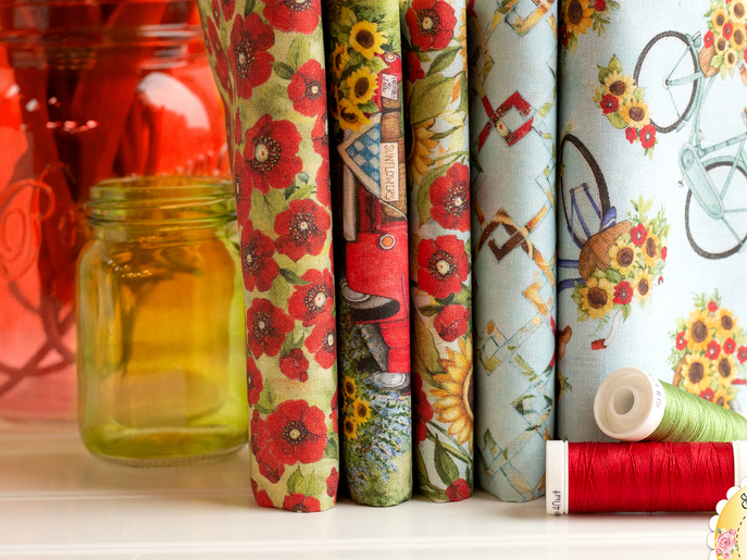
Do you know how wide the amber glass jar seen at (160, 321) is?
0.053 metres
depth from camera for the spool of red thread seen at (642, 475)
0.420 metres
I'd like the real length of the amber glass jar seen at (160, 321), please.
0.092 metres
